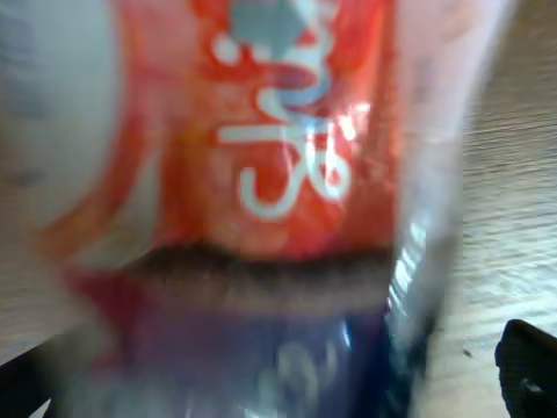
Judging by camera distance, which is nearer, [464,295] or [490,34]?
[490,34]

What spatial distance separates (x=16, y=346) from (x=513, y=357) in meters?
0.143

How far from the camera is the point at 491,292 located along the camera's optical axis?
118 millimetres

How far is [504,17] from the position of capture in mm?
90

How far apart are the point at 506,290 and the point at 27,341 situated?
0.153 m

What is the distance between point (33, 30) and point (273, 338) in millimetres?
93

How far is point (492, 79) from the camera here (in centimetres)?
9.5

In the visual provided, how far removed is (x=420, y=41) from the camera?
92 millimetres

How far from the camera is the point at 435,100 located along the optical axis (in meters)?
0.097

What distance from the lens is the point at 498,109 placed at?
9.8cm

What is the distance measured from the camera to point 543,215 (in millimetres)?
108

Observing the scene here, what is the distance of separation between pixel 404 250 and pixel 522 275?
4.2cm

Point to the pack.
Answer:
[293,152]

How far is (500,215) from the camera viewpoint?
0.355 ft

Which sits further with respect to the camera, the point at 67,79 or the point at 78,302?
the point at 78,302

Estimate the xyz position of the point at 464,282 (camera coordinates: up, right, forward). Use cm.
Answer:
(-2.4, 6.0, 11.6)

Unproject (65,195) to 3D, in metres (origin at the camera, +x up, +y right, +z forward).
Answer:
(0.004, -0.057, 0.107)
